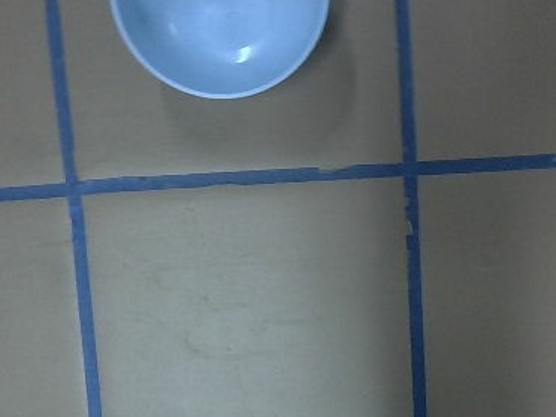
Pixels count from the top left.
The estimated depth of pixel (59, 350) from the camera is 51.3 cm.
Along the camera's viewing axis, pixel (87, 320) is 51.1 cm out.
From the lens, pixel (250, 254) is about 50.3 cm away.
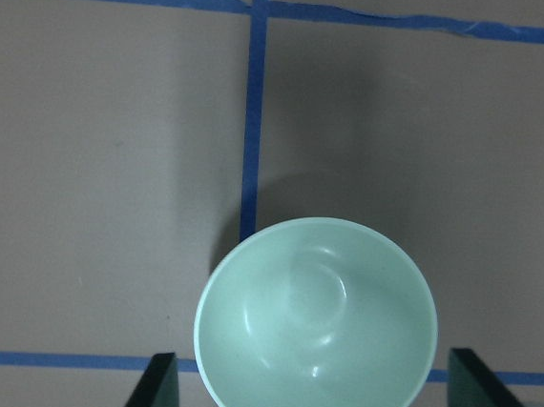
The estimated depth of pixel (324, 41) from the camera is 27.4 cm.
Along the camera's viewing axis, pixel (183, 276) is 29.7 cm out.
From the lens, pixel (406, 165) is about 28.9 cm away.
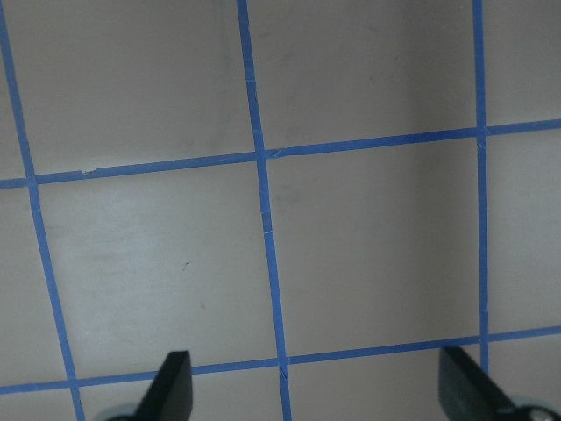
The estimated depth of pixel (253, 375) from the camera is 48.2 cm.
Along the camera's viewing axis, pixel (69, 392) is 47.8 cm out.
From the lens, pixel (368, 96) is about 43.1 cm away.
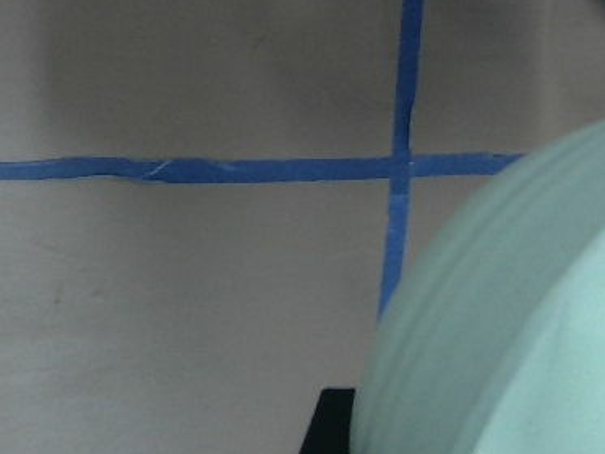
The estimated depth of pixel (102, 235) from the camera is 31.1 cm.
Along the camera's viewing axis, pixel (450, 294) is 11.4 cm out.
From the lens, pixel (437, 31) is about 33.1 cm away.
